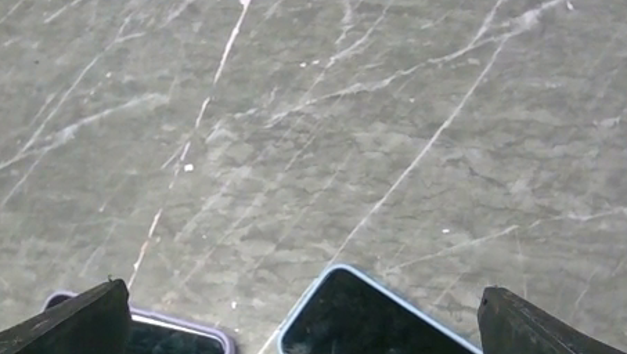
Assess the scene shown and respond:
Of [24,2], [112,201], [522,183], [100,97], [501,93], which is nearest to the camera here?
[522,183]

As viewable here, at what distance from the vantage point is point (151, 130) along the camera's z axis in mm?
495

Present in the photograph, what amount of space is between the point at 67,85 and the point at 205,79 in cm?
13.1

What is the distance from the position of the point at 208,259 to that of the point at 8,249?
171 millimetres

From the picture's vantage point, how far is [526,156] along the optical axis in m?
0.41

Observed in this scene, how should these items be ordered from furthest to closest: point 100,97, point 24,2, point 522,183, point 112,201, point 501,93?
point 24,2 > point 100,97 > point 112,201 > point 501,93 > point 522,183

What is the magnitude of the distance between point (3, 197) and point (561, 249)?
1.424 feet

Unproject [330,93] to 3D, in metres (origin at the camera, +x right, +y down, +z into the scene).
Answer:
(0.013, -0.064, 0.472)

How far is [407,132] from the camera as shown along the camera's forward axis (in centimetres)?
44.3

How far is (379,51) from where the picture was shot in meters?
0.48

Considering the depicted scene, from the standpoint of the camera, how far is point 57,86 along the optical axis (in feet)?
1.77

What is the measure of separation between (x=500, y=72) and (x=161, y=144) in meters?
0.27

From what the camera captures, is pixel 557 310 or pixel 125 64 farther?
pixel 125 64

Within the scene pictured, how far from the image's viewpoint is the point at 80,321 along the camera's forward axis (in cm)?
12.1

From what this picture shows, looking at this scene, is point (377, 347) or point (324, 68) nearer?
point (377, 347)

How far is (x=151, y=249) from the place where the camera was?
44.8 centimetres

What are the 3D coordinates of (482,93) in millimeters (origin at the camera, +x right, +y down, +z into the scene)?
(124, -61, 444)

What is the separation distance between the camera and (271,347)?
0.40 m

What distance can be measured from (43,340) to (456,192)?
34.4cm

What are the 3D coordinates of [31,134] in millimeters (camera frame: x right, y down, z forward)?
(-242, -35, 521)

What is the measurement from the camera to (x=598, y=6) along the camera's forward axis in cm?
45.4

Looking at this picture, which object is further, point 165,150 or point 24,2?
point 24,2

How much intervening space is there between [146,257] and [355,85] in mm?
206
